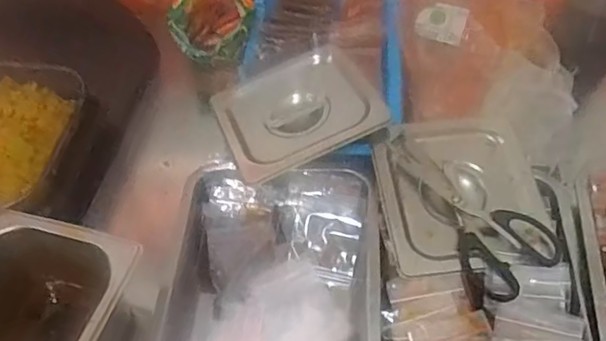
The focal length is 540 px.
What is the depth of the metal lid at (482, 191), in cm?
54.7
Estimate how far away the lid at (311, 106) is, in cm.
61.8
